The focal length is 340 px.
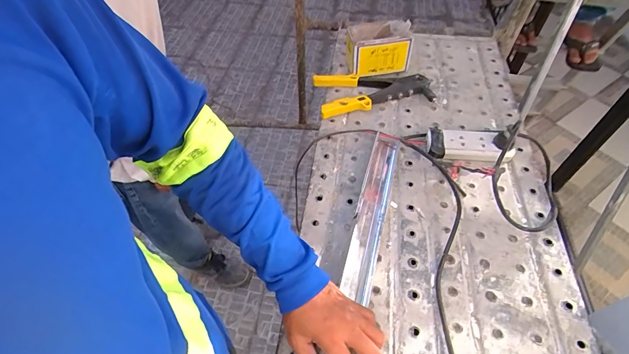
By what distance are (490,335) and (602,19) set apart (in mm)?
1434

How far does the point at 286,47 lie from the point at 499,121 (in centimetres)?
203.8

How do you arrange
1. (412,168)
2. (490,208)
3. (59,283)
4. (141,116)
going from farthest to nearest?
(412,168) → (490,208) → (141,116) → (59,283)

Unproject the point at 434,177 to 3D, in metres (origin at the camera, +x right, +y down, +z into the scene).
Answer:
(0.217, 0.000, 0.626)

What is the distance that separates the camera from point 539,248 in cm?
53.6

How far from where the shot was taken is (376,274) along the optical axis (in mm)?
512

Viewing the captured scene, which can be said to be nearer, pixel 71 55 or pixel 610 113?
pixel 71 55

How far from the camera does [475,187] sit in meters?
0.611

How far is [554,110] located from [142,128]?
8.080ft

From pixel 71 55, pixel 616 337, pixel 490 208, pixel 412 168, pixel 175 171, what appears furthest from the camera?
pixel 616 337

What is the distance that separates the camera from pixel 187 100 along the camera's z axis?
0.343 meters

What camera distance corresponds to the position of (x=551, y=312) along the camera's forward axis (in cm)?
47.6

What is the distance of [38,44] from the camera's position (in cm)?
18.1

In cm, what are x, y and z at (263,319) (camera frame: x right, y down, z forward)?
(-19.5, 54.6, 131.7)

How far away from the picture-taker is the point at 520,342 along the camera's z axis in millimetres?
451

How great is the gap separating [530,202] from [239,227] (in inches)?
19.56

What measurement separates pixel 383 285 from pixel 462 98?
1.574 ft

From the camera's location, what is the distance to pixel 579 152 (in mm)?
1487

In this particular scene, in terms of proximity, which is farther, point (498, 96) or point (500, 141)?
point (498, 96)

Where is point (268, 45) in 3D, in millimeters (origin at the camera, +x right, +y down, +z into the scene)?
(-339, -972, 2542)

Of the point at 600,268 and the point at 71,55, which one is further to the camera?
the point at 600,268

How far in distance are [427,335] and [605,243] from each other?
1604 millimetres

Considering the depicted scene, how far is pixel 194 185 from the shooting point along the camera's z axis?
0.380 metres
